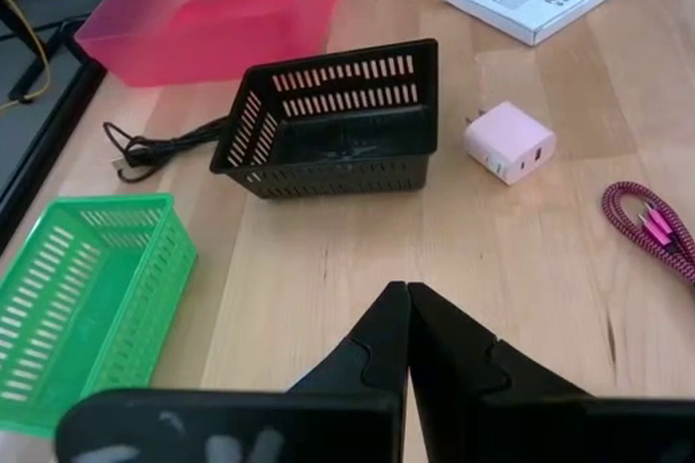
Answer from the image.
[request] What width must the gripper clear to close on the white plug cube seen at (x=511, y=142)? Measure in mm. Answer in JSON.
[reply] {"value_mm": 52}
